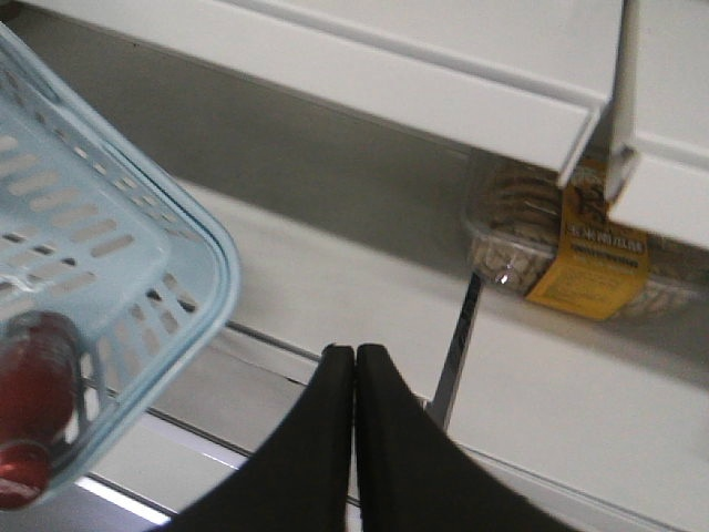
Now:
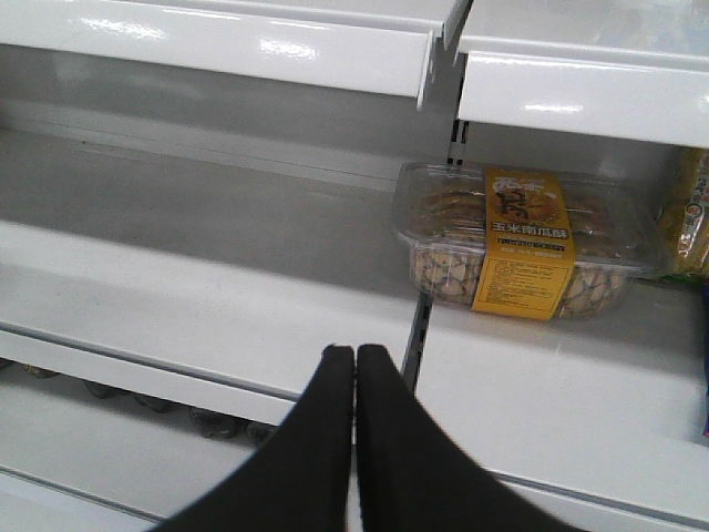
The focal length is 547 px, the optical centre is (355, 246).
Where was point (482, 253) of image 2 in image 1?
[551, 257]
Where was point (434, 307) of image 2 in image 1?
[486, 290]
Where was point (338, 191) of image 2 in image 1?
[396, 139]
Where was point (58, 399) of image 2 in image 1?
hidden
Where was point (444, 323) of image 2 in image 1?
[495, 309]
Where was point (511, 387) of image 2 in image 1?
[555, 388]
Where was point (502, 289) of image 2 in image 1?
[561, 290]
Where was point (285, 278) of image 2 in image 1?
[339, 238]
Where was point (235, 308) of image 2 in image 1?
[289, 267]
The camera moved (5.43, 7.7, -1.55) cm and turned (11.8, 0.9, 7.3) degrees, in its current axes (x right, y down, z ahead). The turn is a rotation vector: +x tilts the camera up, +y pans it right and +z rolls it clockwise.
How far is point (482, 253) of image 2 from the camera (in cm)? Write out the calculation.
Match in image 1: (551, 257)
Lens distortion: small
With the camera's turn undone = (551, 257) rotated by (-11.8, -0.9, -7.3) degrees = (552, 346)
Parallax in y = 346 − 253 = 93 px
Pixels from centre = 346 − 246 = 100 px
Depth = (focal length × move down − pixels from centre × move ahead) / parallax = (547 × 7.7 − 100 × (-1.55)) / 93 = (4211.9 − (-155)) / 93 = 4366.9 / 93 = 47.0 cm
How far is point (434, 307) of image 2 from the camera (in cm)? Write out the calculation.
Match in image 1: (486, 290)
Lens distortion: small
With the camera's turn undone = (486, 290) rotated by (-11.8, -0.9, -7.3) degrees = (493, 389)
Parallax in y = 389 − 307 = 82 px
Pixels from centre = 389 − 246 = 143 px
Depth = (focal length × move down − pixels from centre × move ahead) / parallax = (547 × 7.7 − 143 × (-1.55)) / 82 = (4211.9 − (-221.65)) / 82 = 4433.55 / 82 = 54.1 cm
